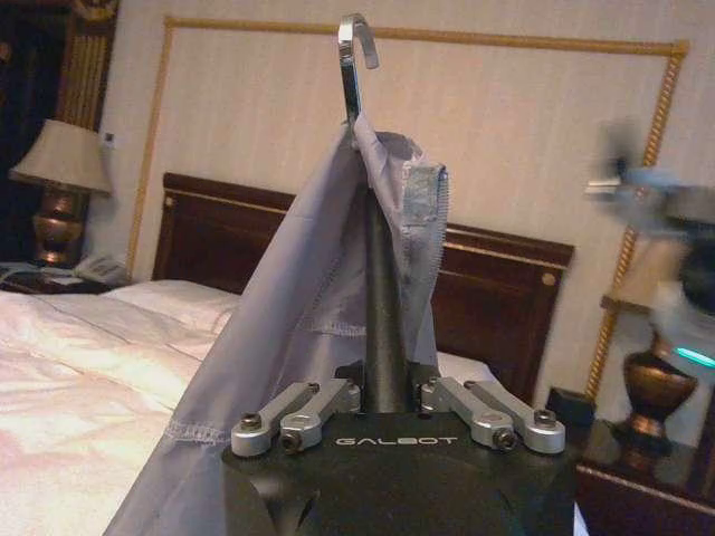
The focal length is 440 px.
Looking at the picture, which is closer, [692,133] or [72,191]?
[692,133]

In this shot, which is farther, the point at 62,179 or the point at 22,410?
the point at 62,179

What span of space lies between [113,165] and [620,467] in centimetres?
271.0

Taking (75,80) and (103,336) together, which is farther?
(75,80)

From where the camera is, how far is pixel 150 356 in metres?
1.102

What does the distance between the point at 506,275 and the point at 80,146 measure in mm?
2130

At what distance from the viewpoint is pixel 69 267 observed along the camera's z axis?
2.331 m

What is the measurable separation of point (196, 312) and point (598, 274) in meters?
1.593

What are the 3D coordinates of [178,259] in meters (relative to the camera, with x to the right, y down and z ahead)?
(-0.933, -0.078, 2.269)

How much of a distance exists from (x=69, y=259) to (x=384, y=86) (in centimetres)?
187.1

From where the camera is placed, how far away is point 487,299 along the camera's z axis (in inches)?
70.16

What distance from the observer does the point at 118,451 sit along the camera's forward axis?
0.773 meters

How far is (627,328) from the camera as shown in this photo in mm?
1668

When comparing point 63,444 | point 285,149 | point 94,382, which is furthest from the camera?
point 285,149

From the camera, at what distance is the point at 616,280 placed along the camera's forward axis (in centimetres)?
167.3

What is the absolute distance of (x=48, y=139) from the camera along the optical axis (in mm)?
2149

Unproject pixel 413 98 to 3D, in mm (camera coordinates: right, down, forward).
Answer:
(240, -771, 1924)

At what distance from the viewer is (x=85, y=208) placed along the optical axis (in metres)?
2.532

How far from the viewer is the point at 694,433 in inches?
63.23

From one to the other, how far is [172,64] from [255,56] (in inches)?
20.02

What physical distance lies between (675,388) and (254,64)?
219.7 cm

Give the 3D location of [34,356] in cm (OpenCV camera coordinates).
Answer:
(-83.5, 21.1, 112.4)

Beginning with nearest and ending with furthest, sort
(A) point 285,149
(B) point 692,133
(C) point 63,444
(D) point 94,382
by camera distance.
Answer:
(C) point 63,444 → (D) point 94,382 → (B) point 692,133 → (A) point 285,149
